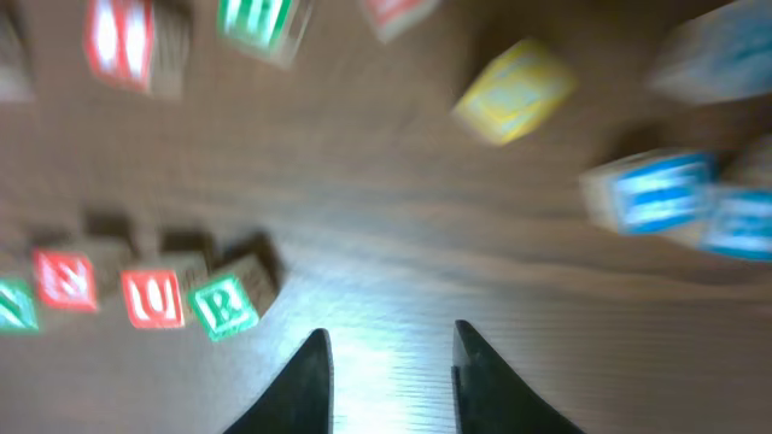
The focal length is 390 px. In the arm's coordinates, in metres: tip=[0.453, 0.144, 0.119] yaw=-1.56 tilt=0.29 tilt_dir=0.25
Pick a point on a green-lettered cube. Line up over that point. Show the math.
Green-lettered cube: pixel (19, 314)
Going straight down, the gripper lands at: (399, 245)
Gap right in the picture ~ -0.204 m
Gap up in the picture ~ -0.035 m
Picture right, in the arm's axes = (cos(yaw), sin(yaw)) = (cos(-1.56), sin(-1.56)) = (0.011, -1.000)
Picture up, in the arm's axes = (-sin(yaw), cos(yaw)) = (1.000, 0.011)
Move = gap right * picture right + gap up * picture up = -0.204 * (0.011, -1.000) + (-0.035) * (1.000, 0.011) = (-0.037, 0.204) m
New position = tip + move = (0.453, 0.144) + (-0.037, 0.204) = (0.416, 0.348) m
Distance to move = sqrt((-0.037)**2 + 0.204**2) = 0.207 m
Lined up before moving (within 0.02 m)? 0.207 >= 0.02, so no
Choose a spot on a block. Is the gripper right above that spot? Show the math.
Block: pixel (524, 84)
Going straight down, the gripper lands at: (399, 245)
Gap right in the picture ~ 0.054 m
Gap up in the picture ~ 0.079 m
Picture right, in the arm's axes = (cos(yaw), sin(yaw)) = (cos(-1.56), sin(-1.56)) = (0.011, -1.000)
Picture up, in the arm's axes = (-sin(yaw), cos(yaw)) = (1.000, 0.011)
Move = gap right * picture right + gap up * picture up = 0.054 * (0.011, -1.000) + 0.079 * (1.000, 0.011) = (0.080, -0.053) m
New position = tip + move = (0.453, 0.144) + (0.080, -0.053) = (0.533, 0.091) m
Distance to move = sqrt(0.080**2 + (-0.053)**2) = 0.096 m
Lined up (within 0.02 m)? 0.096 >= 0.02, so no
